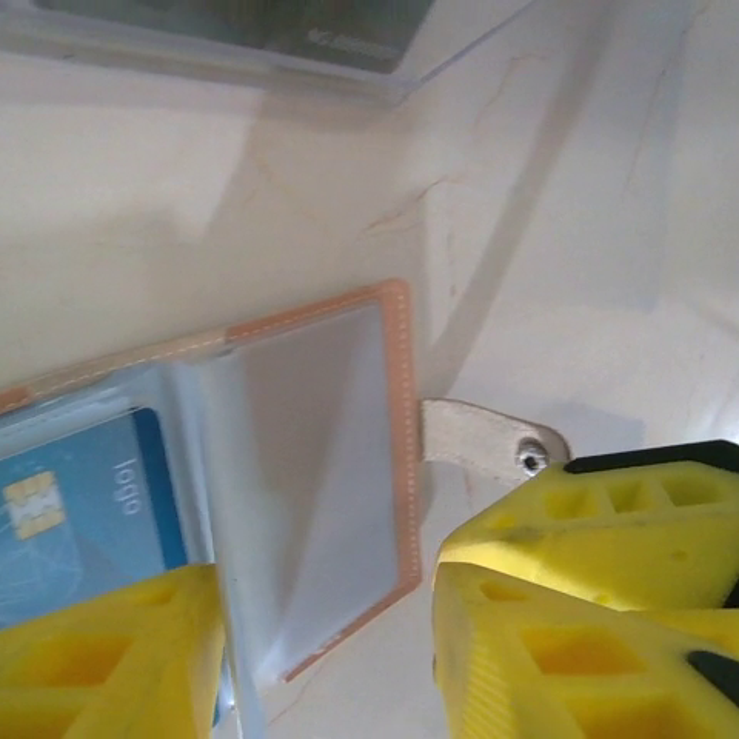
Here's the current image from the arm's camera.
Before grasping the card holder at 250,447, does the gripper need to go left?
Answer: yes
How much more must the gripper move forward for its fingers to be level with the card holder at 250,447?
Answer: Looks like 5 cm.
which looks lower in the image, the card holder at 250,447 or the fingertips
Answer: In the image, the fingertips appear lower than the card holder at 250,447.
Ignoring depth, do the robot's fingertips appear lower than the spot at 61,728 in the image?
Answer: No.
